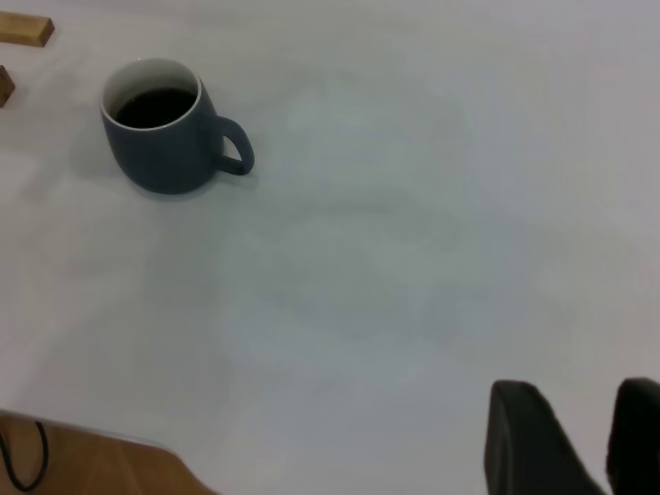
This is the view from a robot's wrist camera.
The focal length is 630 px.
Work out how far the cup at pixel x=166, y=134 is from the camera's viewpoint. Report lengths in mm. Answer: 515 millimeters
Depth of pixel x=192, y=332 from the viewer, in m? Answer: 0.502 meters
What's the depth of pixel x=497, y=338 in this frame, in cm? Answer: 50.4 centimeters
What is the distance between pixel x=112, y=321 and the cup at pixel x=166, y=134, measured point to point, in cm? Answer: 15.7 centimeters
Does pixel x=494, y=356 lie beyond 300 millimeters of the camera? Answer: Yes
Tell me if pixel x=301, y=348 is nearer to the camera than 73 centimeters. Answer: Yes
